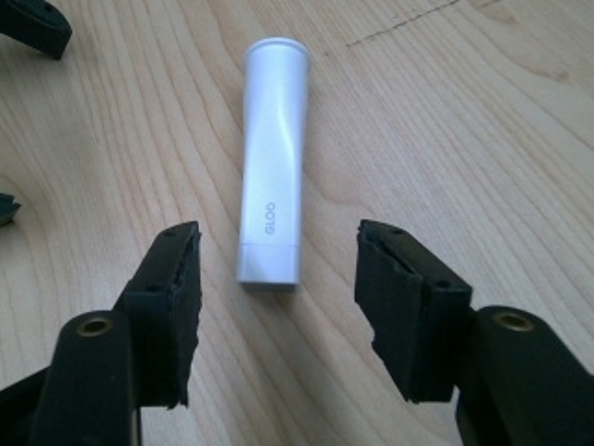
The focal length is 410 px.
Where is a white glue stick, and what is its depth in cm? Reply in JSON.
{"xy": [277, 56], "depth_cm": 14.4}
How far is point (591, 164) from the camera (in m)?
0.145
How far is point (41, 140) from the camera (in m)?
0.171
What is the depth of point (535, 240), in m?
0.137
